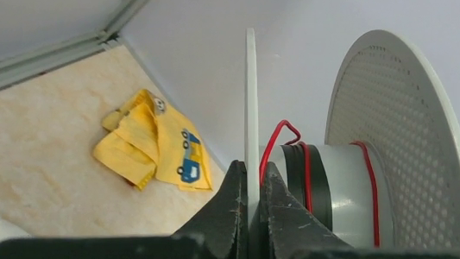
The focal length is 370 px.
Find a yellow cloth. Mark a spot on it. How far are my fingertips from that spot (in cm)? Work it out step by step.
Where the fingertips would meet: pixel (256, 173), depth ≈ 14.9 cm
Yellow cloth: pixel (152, 146), depth ≈ 68.5 cm
Forward = object depth − fingertip depth = 68.5 − 14.9 = 53.6 cm
Right of the fingertips ≈ -19.1 cm
Down from the fingertips ≈ 2.1 cm
Distance = √(forward² + right² + down²) = √(53.6² + (-19.1)² + 2.1²) = 56.9 cm
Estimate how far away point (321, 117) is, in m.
0.760
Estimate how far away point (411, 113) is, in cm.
14.2
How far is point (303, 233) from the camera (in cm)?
8.2
